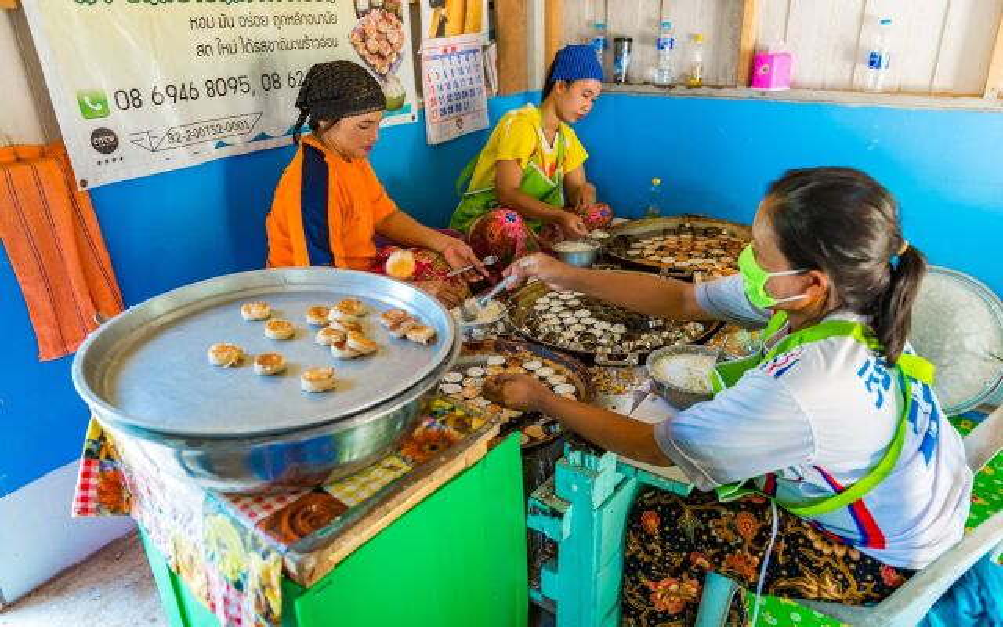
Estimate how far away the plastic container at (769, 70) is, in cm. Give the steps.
Endpoints: (752, 69), (791, 69)
Actual size ≈ 23.0 cm
Apparent size = 791 - 752 = 39 px
Focal length ≈ 640 px
Distance from the camera = focal length · actual size / apparent size = 640 · 23.0 / 39 = 377.4 cm
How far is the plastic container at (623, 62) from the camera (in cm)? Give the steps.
Endpoints: (623, 36), (621, 83)
Actual size ≈ 31.8 cm
Apparent size = √((623 - 621)² + (83 - 36)²) = 47 px
Distance from the camera = focal length · actual size / apparent size = 640 · 31.8 / 47 = 433.0 cm
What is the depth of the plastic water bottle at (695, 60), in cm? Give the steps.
Endpoints: (696, 33), (693, 88)
Actual size ≈ 34.9 cm
Apparent size = √((696 - 693)² + (88 - 33)²) = 55 px
Distance from the camera = focal length · actual size / apparent size = 640 · 34.9 / 55 = 406.1 cm
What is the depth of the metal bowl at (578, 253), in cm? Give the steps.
Endpoints: (551, 247), (597, 256)
Actual size ≈ 22.7 cm
Apparent size = √((597 - 551)² + (256 - 247)²) = 47 px
Distance from the camera = focal length · actual size / apparent size = 640 · 22.7 / 47 = 309.1 cm
